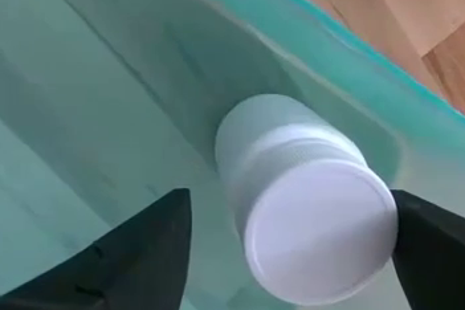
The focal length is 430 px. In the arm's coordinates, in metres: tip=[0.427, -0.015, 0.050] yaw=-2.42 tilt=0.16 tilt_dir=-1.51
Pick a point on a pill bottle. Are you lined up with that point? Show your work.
Pill bottle: at (302, 200)
Spot straight below the gripper: (295, 205)
Offset right in the image ≈ -0.003 m
Offset up in the image ≈ 0.009 m
Image right, in the arm's axes = (cos(yaw), sin(yaw)) = (cos(-2.42), sin(-2.42)) = (-0.751, -0.661)
Image up, in the arm's axes = (-sin(yaw), cos(yaw)) = (0.661, -0.751)
Move = offset right × image right + offset up × image up = -0.003 × (-0.751, -0.661) + 0.009 × (0.661, -0.751) = (0.008, -0.005) m
Target = tip + move = (0.427, -0.015) + (0.008, -0.005) = (0.435, -0.020) m
Distance to move = √(0.008² + (-0.005)²) = 0.009 m
Lined up (within 0.02 m)? 0.009 < 0.02, so yes
